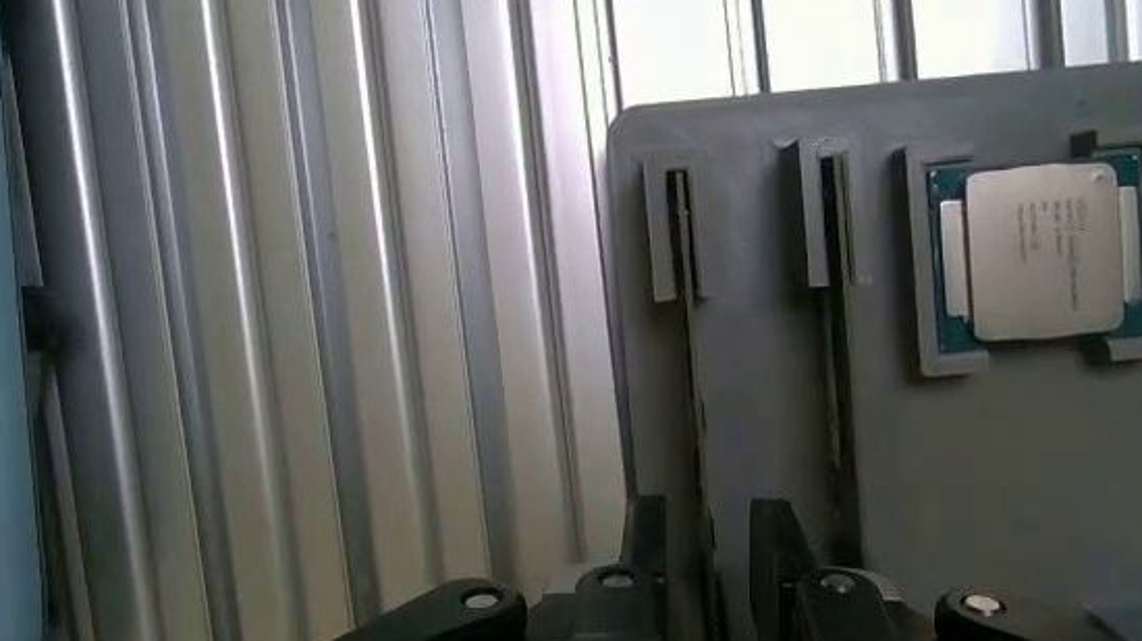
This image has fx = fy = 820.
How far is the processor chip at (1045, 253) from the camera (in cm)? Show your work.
Actual span ~ 4.2 cm
Edge pixels: (1039, 167), (1051, 336)
Apparent span = sqrt((1051 - 1039)**2 + (336 - 167)**2) = 169 px
Depth = focal length * actual span / apparent span = 820 * 4.2 / 169 = 20.4 cm
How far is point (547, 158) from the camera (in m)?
0.22
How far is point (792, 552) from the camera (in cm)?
12.6
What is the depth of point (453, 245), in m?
0.22
